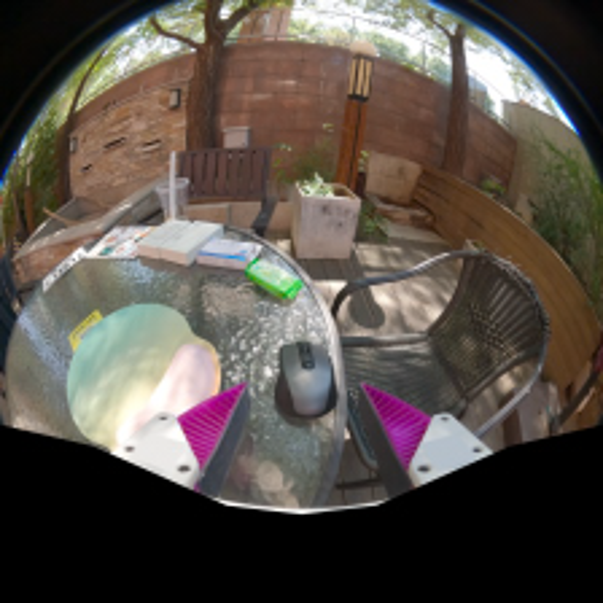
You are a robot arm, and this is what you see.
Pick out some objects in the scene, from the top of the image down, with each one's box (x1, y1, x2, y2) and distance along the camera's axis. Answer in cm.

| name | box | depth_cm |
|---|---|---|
| wooden bench | [178, 148, 277, 237] | 98.7 |
| clear plastic cup | [156, 178, 188, 218] | 45.1 |
| white square planter | [291, 183, 361, 258] | 161.6 |
| white book | [159, 221, 223, 267] | 38.8 |
| white book | [137, 221, 188, 258] | 38.7 |
| white book | [197, 240, 261, 269] | 39.2 |
| black wicker chair | [331, 250, 549, 490] | 51.7 |
| green packet | [245, 258, 304, 299] | 35.7 |
| pastel mouse pad | [67, 304, 221, 452] | 22.7 |
| gray computer mouse | [275, 342, 336, 420] | 21.4 |

